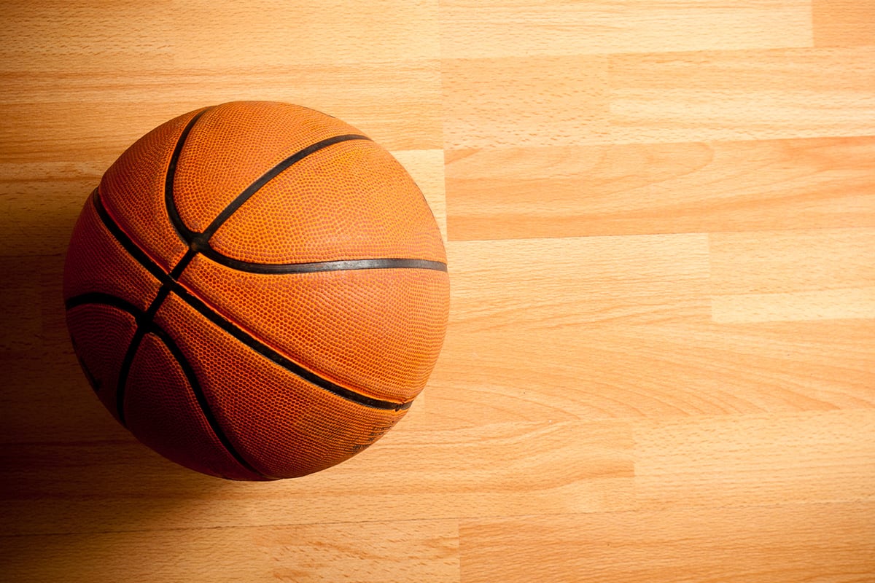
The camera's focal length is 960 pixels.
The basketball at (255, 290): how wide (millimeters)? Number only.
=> 240
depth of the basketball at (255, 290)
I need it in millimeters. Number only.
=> 576
